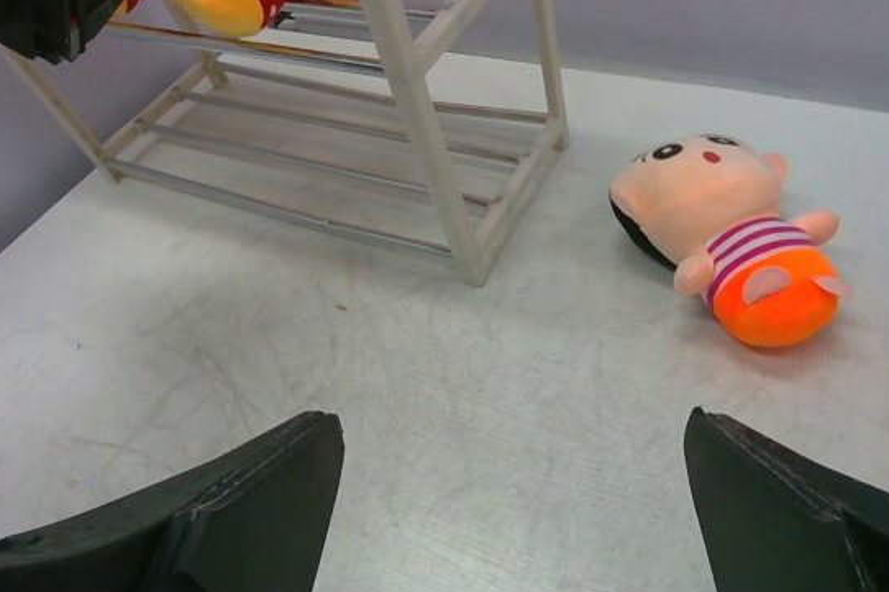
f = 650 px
[request] Please, the length of the toy at pixel x=697, y=202? Give it in cm. Just the number.
[reply] 16.3
